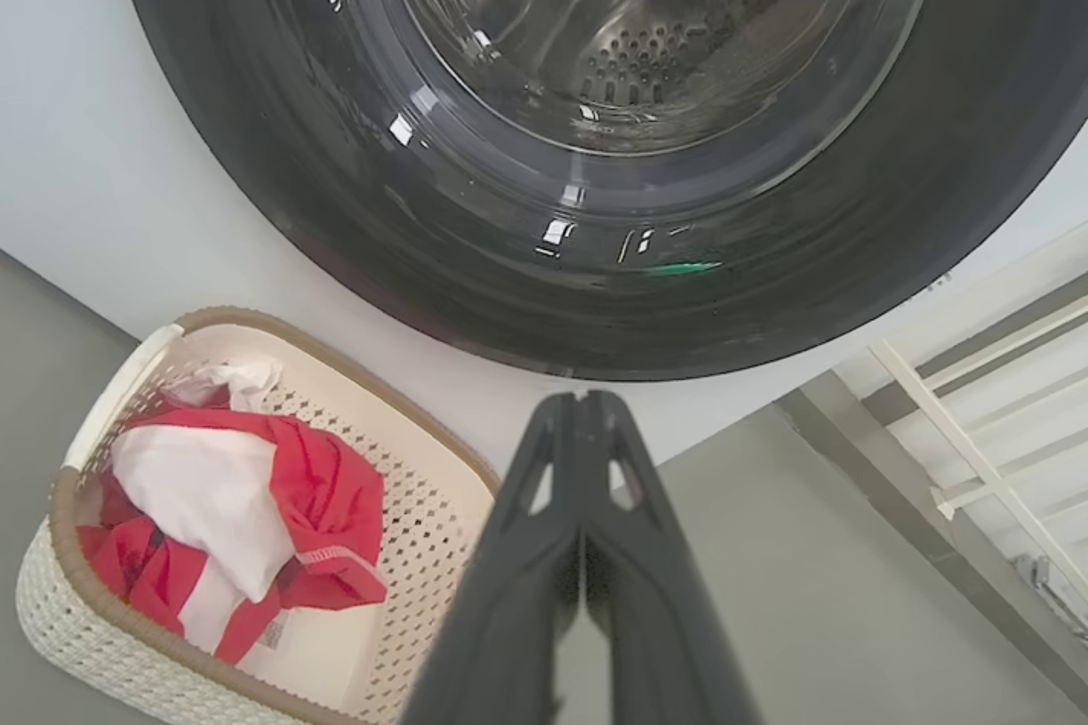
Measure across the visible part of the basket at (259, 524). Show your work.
Real span ≈ 25.8 cm
Endpoints: (170, 722), (336, 355)
Span in the image = √((336 - 170)² + (722 - 355)²) = 403 px
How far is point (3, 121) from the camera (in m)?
0.46
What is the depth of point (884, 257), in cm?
44.4
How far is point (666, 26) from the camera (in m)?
0.45
